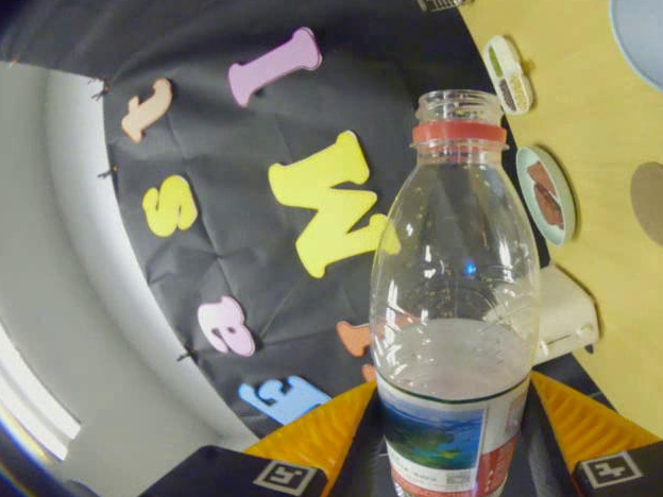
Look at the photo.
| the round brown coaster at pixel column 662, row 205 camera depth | 210 millimetres |
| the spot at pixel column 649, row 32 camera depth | 72 millimetres |
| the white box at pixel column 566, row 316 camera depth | 486 millimetres |
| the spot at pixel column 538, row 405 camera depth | 94 millimetres |
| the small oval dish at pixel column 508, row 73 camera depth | 431 millimetres |
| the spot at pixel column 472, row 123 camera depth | 93 millimetres |
